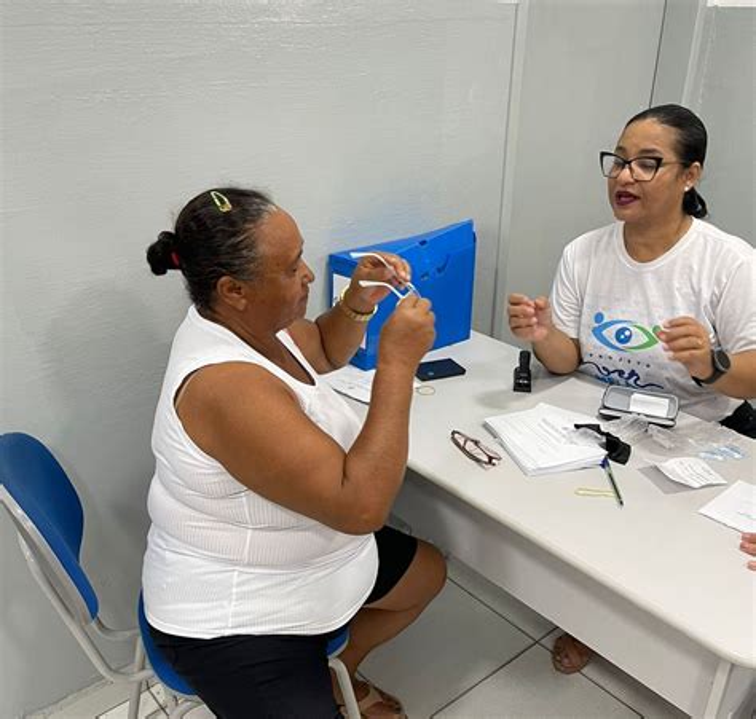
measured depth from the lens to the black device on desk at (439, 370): 2.5 metres
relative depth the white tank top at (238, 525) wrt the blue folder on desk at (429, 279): -0.7 metres
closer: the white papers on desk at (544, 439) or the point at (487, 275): the white papers on desk at (544, 439)
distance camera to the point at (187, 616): 1.9 metres
